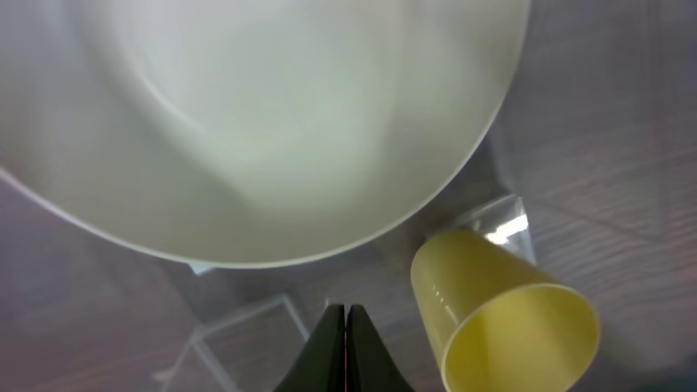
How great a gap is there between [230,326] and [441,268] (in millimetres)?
148

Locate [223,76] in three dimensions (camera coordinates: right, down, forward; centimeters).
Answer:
(-6.8, -6.4, 18.9)

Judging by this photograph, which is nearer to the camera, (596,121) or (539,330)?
(539,330)

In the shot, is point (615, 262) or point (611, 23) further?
point (615, 262)

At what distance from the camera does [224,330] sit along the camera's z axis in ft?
0.79

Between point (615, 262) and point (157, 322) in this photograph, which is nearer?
point (157, 322)

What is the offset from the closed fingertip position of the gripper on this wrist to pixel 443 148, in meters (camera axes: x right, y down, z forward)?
(0.044, -0.056, 0.066)

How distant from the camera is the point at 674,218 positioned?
10.65 inches

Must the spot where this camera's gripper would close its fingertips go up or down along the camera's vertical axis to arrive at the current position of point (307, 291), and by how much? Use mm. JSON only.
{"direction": "down", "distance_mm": 30}

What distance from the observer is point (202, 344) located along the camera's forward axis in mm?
241

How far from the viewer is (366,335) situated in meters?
0.07

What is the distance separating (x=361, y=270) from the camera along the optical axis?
242mm

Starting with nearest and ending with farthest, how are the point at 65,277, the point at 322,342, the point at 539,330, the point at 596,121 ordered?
the point at 322,342, the point at 539,330, the point at 65,277, the point at 596,121

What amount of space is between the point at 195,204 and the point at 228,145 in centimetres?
4.5

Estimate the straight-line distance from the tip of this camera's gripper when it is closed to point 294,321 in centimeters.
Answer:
16.5

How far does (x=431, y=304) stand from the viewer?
18.3 centimetres

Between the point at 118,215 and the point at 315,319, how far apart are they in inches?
5.89

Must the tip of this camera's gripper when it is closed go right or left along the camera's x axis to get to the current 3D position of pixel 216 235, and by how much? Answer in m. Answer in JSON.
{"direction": "left", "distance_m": 0.059}

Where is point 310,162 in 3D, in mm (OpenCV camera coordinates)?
(-23, -20, 209)

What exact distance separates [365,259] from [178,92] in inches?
5.95

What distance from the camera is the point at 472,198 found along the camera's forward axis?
9.37 inches

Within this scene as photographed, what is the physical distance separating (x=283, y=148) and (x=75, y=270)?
0.15 metres

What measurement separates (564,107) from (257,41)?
0.20m

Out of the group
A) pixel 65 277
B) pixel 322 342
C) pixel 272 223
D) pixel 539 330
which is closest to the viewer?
pixel 322 342

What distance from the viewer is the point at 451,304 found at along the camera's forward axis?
0.17m

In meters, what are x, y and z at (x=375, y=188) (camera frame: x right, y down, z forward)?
(0.013, -0.004, 0.178)

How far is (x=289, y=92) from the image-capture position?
19.6cm
